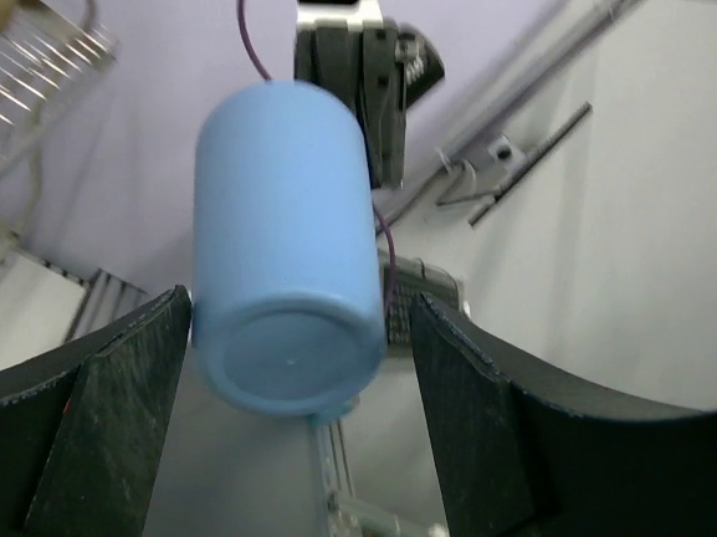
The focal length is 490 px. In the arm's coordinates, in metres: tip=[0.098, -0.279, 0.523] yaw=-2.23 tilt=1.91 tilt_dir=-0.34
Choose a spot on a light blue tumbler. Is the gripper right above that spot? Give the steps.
Light blue tumbler: at (290, 328)
Spot straight below the gripper: (298, 299)
Offset right in the picture ~ 0.002 m
Offset up in the picture ~ -0.007 m
Picture right, in the arm's axes = (cos(yaw), sin(yaw)) = (cos(-2.23), sin(-2.23)) = (-0.612, -0.790)
Picture up, in the arm's axes = (-sin(yaw), cos(yaw)) = (0.790, -0.612)
Move = offset right * picture right + offset up * picture up = 0.002 * (-0.612, -0.790) + (-0.007) * (0.790, -0.612) = (-0.007, 0.003) m
Target = tip + move = (0.098, -0.279) + (-0.007, 0.003) = (0.091, -0.276) m
Distance to move = sqrt((-0.007)**2 + 0.003**2) = 0.008 m
Lined up (within 0.02 m)? 0.008 < 0.02, so yes
